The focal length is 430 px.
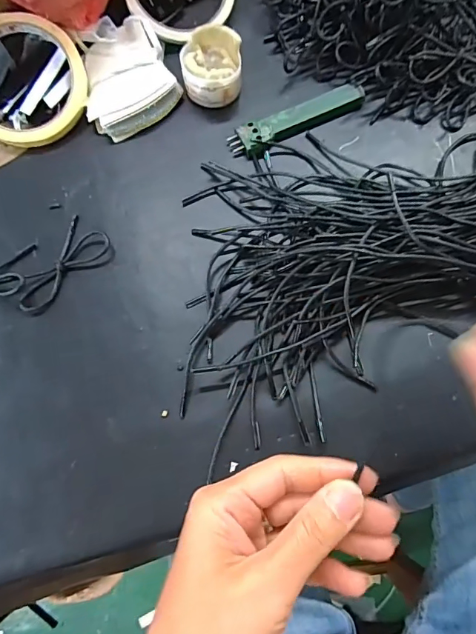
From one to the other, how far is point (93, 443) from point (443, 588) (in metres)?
0.327

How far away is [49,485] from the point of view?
26.0cm

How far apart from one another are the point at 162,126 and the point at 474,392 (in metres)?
0.290

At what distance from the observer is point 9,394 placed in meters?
0.279

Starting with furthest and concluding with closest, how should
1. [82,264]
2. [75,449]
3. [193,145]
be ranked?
[193,145]
[82,264]
[75,449]

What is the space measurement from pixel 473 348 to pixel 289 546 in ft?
0.359

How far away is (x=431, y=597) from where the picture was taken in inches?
15.00

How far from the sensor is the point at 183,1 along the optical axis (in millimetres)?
375

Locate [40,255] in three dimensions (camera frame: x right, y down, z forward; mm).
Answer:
(-140, -43, 307)

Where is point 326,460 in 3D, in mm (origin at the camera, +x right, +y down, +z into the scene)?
(41, 66, 200)

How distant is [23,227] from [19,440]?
0.151 meters

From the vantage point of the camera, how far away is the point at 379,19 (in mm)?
320

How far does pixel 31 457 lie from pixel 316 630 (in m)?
0.257

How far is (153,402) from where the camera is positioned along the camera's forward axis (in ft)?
0.896

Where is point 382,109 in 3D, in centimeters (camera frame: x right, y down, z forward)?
(11.3, -16.2, 33.9)

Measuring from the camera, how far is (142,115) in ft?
1.091

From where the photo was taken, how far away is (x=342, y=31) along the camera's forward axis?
0.339 metres

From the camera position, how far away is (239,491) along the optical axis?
7.46 inches

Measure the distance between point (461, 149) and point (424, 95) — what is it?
5.0cm

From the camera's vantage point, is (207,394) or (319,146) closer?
(207,394)

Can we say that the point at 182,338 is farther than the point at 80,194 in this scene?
No

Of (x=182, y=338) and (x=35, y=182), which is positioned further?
(x=35, y=182)

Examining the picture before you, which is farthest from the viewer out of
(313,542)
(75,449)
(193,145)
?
(193,145)
